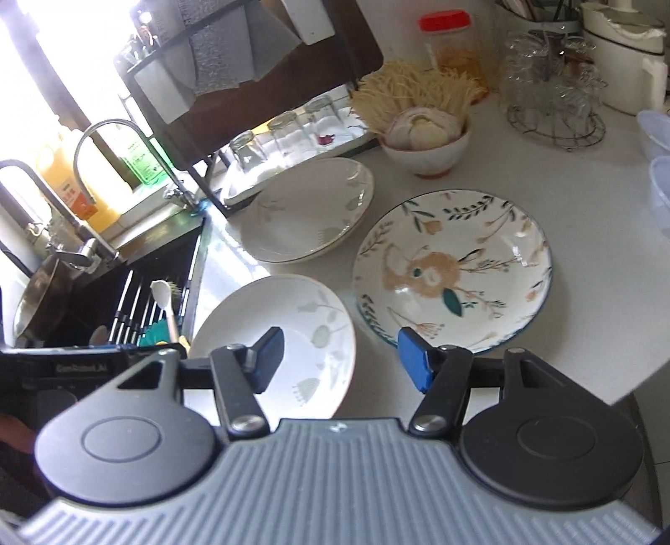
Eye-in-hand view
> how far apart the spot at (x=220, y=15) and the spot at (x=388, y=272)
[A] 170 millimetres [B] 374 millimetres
B
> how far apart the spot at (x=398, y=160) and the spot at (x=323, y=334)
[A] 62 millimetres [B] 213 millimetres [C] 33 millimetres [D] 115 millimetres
B
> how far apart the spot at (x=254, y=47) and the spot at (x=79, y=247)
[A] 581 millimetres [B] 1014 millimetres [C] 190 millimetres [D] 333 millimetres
A
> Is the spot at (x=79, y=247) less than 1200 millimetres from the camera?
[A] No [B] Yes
B
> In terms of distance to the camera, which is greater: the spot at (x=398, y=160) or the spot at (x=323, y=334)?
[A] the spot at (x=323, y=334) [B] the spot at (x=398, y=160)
B
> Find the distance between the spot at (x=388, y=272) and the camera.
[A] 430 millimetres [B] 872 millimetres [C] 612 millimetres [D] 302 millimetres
D
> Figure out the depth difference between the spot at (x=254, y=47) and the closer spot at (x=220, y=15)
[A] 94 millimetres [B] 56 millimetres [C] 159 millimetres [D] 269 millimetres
B
